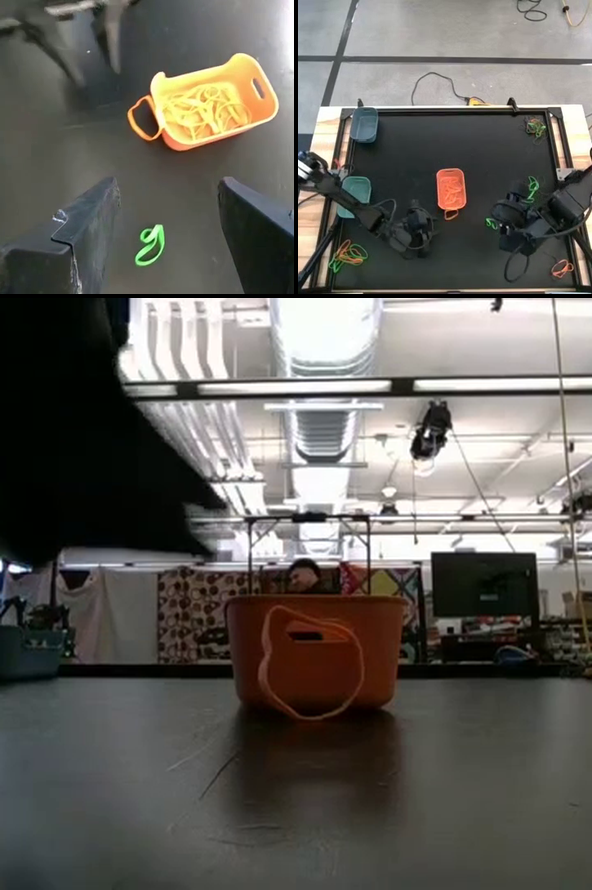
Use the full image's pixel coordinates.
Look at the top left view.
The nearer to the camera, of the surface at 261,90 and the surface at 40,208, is the surface at 40,208.
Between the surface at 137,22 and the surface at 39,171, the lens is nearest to the surface at 39,171.
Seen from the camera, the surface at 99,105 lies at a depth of 38.4 cm.
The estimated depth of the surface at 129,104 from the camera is 38.9 cm.
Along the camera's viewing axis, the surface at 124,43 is 42.3 cm out.
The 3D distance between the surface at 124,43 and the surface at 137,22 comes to 4.8 cm.
